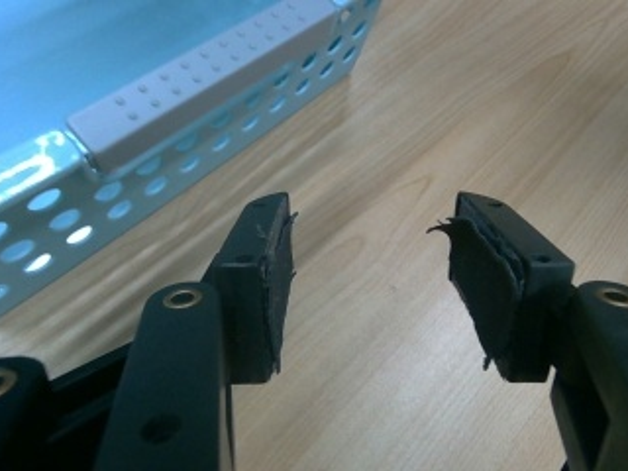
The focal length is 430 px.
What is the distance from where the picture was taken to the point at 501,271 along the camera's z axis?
8.2 centimetres

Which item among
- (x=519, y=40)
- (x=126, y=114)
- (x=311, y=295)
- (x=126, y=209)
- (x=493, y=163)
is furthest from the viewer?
(x=519, y=40)

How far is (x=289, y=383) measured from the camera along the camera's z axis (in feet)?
0.540

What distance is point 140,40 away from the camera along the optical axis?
206 millimetres

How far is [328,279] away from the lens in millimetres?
181

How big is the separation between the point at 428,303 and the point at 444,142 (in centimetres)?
8.6

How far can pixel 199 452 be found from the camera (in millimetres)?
48

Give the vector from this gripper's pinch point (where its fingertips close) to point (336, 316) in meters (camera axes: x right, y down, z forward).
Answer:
(-0.008, 0.026, 0.064)

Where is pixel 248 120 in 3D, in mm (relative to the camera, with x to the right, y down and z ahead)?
(-27, -47, 177)

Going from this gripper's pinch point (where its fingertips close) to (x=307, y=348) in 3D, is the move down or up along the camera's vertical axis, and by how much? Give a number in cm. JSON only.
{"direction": "down", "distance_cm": 3.7}

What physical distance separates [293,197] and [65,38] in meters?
0.126

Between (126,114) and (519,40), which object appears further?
(519,40)

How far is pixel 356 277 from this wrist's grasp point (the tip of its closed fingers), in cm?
7.2

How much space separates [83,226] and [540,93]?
0.798ft

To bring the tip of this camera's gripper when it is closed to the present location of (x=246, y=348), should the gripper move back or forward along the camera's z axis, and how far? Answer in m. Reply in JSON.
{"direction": "back", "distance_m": 0.030}

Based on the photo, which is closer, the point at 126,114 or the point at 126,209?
the point at 126,114

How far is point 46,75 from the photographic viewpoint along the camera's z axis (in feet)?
0.627

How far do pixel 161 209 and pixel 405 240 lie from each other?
0.106 metres

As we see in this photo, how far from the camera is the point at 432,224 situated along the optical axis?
0.653 feet

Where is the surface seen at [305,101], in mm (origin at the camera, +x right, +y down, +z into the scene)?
(-4, -63, 201)

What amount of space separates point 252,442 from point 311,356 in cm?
3.7

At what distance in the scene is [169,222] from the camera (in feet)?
0.589

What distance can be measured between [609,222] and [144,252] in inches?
9.04

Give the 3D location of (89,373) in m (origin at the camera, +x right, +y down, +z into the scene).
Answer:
(-0.036, 0.022, 0.070)

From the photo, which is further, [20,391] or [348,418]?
[348,418]

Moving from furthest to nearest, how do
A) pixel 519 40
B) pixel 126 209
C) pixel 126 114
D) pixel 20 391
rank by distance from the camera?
pixel 519 40, pixel 126 209, pixel 126 114, pixel 20 391

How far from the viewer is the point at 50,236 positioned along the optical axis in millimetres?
136
